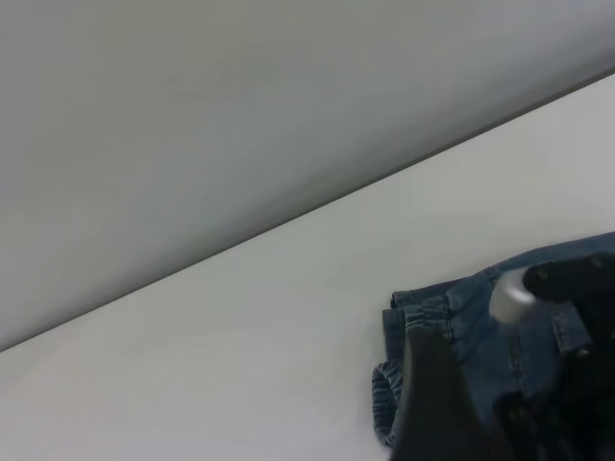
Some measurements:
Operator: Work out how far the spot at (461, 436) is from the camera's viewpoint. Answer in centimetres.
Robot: 8.7 cm
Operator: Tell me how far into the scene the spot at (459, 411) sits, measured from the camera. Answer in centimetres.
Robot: 9.4 cm
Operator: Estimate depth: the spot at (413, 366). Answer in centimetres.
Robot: 11.0 cm
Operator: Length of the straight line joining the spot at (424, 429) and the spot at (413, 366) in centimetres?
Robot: 2.2 cm
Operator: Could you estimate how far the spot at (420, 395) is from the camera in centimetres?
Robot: 9.8 cm
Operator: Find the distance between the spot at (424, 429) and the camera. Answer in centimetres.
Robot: 8.8 cm
